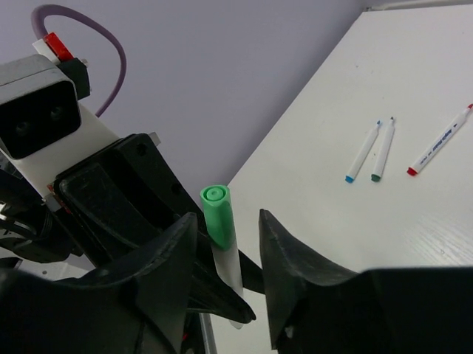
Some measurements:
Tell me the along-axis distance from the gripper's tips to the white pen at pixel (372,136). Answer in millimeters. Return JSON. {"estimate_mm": 268}
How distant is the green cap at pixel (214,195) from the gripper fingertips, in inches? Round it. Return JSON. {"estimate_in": 1}
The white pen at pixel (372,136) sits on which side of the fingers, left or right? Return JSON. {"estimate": "right"}
